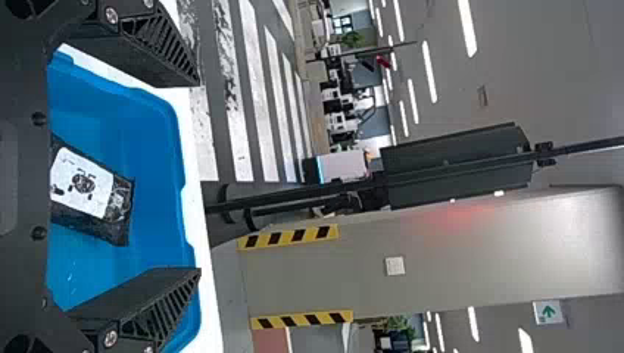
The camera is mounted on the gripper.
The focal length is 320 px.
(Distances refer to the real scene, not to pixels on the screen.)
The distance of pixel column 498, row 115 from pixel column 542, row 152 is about 8.8 ft.
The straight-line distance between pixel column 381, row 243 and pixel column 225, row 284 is 3.7 ft.
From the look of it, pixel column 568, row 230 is 7.0 ft from the camera.
